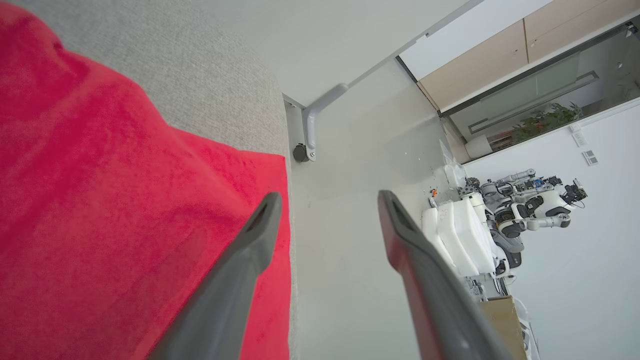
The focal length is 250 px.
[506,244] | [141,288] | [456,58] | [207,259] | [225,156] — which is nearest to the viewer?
[141,288]

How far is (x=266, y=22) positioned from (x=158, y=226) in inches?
24.17

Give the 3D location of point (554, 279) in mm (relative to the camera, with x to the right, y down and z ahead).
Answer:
(2481, 1063, 2479)

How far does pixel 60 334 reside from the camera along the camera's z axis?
7.8 cm

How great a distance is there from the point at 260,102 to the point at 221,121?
0.071 m

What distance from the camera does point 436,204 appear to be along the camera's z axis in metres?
2.062

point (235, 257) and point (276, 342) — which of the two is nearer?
point (235, 257)

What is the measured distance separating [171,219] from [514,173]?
3.899m

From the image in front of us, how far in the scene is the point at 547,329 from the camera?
94.28 inches

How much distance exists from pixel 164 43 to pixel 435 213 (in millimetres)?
1837

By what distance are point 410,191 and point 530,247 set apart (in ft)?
6.909

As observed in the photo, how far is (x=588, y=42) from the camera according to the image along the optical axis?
8.925 ft

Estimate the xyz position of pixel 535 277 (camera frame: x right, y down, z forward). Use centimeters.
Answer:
(237.2, 108.2, 259.6)

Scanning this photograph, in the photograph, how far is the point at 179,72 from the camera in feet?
0.602

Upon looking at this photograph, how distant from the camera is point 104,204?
0.093m

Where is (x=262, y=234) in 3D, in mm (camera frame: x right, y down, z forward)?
(-20, 19, 85)

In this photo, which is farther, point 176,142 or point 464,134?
point 464,134

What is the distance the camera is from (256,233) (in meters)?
0.085

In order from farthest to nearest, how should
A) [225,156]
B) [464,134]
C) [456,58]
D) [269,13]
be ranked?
[464,134] > [456,58] > [269,13] > [225,156]

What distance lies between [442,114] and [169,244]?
14.438 ft

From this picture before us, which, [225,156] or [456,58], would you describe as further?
[456,58]

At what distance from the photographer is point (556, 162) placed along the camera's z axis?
276.4 cm

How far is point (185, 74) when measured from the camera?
187 millimetres
